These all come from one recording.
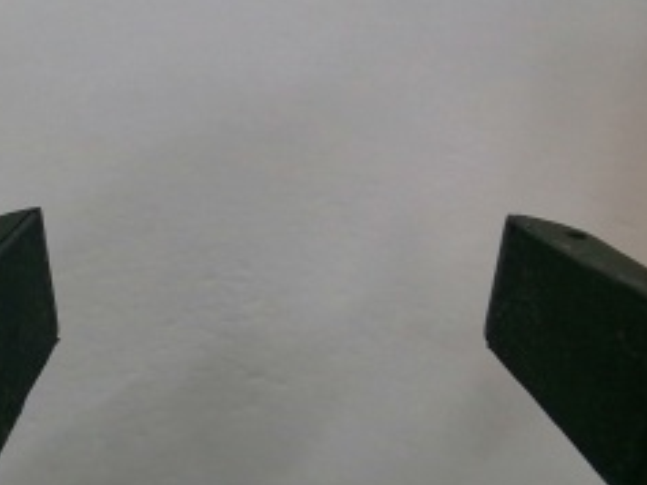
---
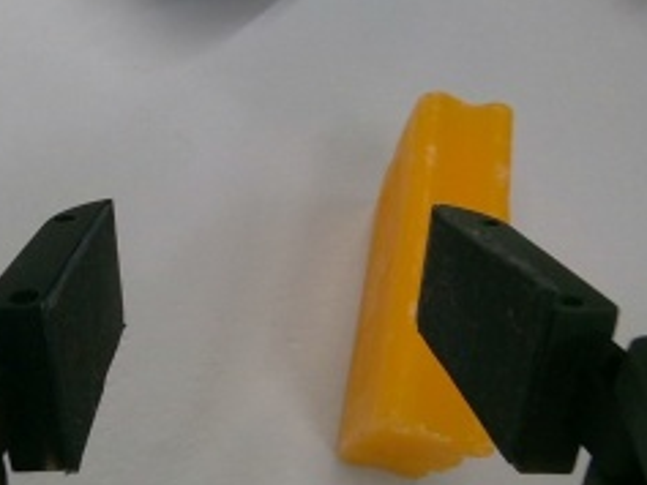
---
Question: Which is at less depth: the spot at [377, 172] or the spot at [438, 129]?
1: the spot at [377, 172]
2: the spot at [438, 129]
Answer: 2

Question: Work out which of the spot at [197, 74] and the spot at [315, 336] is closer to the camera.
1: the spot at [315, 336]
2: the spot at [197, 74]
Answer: 1

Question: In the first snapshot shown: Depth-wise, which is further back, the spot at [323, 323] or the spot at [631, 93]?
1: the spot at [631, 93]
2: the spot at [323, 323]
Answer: 1

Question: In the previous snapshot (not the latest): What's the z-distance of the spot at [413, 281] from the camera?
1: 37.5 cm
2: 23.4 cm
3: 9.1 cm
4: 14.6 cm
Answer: 4

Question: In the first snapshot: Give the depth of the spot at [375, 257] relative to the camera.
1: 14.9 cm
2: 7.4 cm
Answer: 1

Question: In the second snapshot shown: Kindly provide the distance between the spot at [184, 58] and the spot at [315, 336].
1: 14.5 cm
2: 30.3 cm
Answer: 1

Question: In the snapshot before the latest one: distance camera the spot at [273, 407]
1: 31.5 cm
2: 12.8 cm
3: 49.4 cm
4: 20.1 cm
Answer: 2

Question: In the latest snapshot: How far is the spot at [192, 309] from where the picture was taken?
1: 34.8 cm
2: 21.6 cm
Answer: 2

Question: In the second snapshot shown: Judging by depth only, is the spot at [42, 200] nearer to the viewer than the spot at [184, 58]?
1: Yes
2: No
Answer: 1

